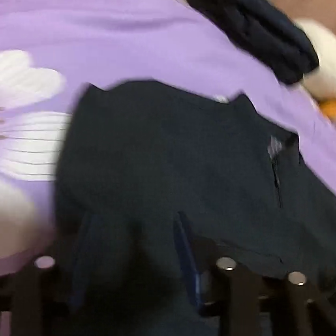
Relative to the camera, the surface at column 205, row 259 sits at a depth of 87 millimetres.
The surface at column 43, row 186 sits 186 millimetres from the camera.
Measured from the camera, the surface at column 132, row 297 is 154 millimetres away.
In this image, the surface at column 18, row 63 is behind the surface at column 117, row 250 by roughly 61 millimetres.
Measured from the camera, the surface at column 117, row 275 is 159 millimetres away.
Along the camera's viewing axis, the surface at column 159, row 232 is 195 millimetres out.
The 3D distance between the surface at column 117, row 275 and the surface at column 205, row 259 comes to 96 millimetres.
